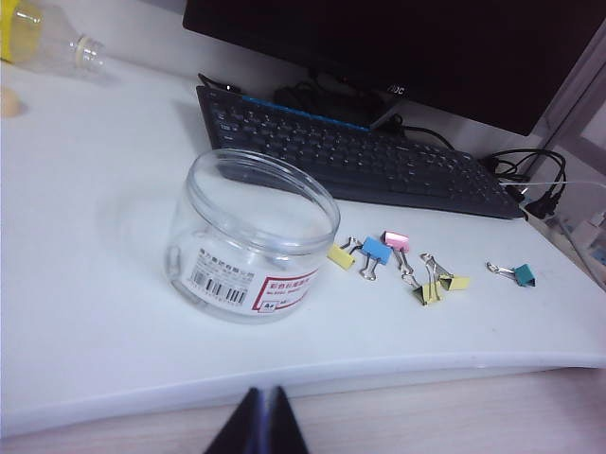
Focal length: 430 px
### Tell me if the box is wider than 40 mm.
Yep

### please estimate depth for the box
224 mm

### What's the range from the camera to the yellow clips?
362 mm

